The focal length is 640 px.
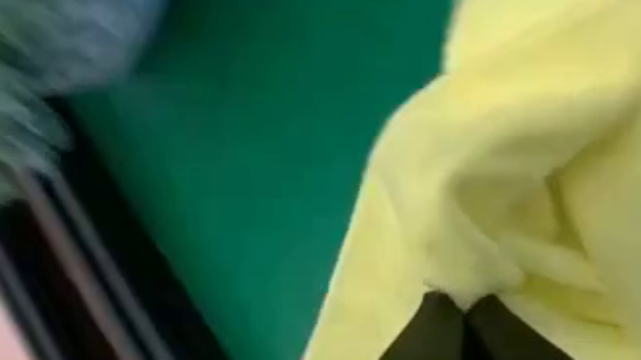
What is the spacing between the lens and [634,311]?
124 millimetres

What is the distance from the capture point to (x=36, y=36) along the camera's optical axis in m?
0.151

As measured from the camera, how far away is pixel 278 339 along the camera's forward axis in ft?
0.650

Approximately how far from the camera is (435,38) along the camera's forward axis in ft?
0.511

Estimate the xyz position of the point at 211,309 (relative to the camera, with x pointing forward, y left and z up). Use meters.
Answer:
(0.215, 0.036, -0.043)

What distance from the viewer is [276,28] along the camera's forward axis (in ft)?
0.614

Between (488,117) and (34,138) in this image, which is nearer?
(488,117)

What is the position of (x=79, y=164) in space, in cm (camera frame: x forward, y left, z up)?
(23.6, 8.5, 0.5)

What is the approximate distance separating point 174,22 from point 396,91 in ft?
0.284

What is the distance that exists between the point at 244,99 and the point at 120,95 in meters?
0.059

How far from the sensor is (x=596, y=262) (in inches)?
4.95

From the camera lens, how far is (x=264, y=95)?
192 millimetres

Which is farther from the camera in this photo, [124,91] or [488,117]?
[124,91]

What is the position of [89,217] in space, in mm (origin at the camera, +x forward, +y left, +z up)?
(225, 78, -13)

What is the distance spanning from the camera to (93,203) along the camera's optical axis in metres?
0.229

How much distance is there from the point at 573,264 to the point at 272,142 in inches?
3.85

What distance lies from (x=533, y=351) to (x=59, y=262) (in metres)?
0.203

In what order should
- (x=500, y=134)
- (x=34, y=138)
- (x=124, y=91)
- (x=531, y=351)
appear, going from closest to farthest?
(x=531, y=351), (x=500, y=134), (x=34, y=138), (x=124, y=91)

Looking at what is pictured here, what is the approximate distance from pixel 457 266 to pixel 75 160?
0.172 metres

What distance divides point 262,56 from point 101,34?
0.044m

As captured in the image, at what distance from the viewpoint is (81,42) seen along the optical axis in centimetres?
17.5

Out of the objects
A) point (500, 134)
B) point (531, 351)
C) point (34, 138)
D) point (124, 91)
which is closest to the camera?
point (531, 351)

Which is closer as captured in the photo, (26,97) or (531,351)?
(531,351)
